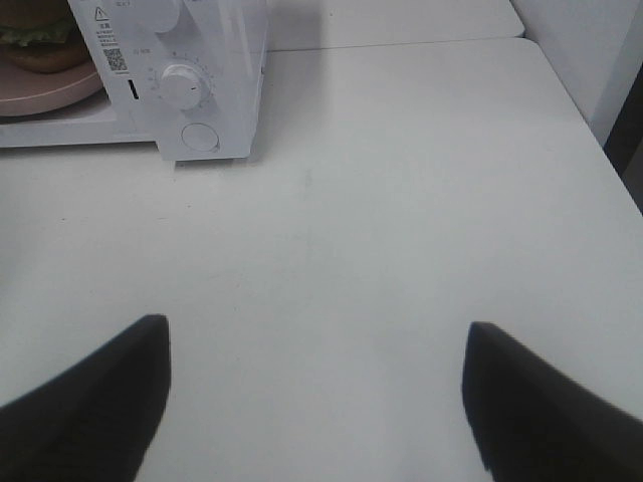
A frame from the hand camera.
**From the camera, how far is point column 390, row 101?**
Approximately 585 mm

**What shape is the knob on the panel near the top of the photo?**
The knob is round.

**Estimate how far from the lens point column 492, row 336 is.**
Approximately 115 mm

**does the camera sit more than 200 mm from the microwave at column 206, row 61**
Yes

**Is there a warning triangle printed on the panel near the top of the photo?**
Yes, a small warning triangle is printed on the panel.

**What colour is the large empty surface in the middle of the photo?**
White or pale grey

